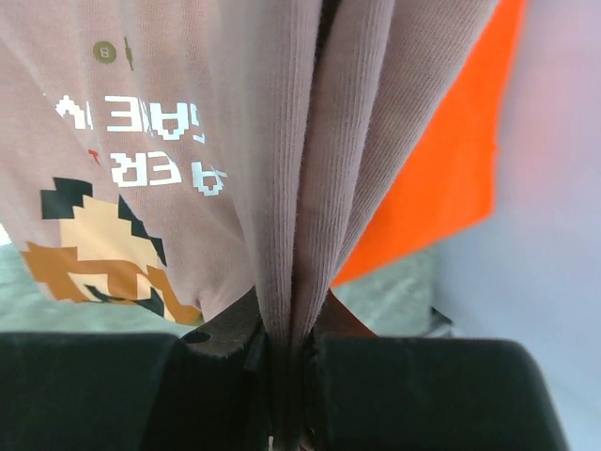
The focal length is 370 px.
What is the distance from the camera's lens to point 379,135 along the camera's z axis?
3.23 inches

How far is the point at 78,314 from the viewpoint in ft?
0.758

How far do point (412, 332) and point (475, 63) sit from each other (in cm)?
28.9

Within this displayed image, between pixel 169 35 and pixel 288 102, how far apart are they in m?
0.112

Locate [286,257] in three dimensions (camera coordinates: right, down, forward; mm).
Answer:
(-5, 7, 81)

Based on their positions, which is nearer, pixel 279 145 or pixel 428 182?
pixel 279 145

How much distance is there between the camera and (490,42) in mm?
280

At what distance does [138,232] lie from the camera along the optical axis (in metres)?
0.190

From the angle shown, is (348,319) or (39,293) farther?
(39,293)

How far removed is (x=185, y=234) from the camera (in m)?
0.182

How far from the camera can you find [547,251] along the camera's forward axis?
0.329m

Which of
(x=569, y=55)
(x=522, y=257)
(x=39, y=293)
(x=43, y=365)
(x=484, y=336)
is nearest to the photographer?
(x=43, y=365)

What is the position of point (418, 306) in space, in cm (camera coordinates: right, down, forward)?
(12.5, 9.4, 41.7)

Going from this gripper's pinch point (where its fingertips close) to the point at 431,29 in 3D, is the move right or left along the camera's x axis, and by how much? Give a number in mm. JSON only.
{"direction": "right", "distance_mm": 31}

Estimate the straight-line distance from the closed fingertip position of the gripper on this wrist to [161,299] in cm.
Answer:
9.4

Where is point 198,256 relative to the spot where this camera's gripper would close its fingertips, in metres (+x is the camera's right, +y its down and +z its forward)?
(-0.049, -0.002, 0.035)

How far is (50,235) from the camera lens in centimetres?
18.9

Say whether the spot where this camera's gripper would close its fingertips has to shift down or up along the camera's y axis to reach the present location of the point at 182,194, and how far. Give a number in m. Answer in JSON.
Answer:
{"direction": "up", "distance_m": 0.032}

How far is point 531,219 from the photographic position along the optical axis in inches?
13.14

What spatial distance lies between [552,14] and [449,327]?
0.343 metres

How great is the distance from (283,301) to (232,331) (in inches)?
0.51

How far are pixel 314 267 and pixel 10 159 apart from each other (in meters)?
0.174

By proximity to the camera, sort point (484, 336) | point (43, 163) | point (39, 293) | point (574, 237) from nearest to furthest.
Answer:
point (43, 163)
point (39, 293)
point (574, 237)
point (484, 336)

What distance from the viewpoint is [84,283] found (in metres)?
0.201

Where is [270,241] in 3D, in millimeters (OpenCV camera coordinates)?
(-8, 4, 80)

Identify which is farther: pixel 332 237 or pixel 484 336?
pixel 484 336

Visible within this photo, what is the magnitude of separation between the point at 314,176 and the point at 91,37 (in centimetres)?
14.7
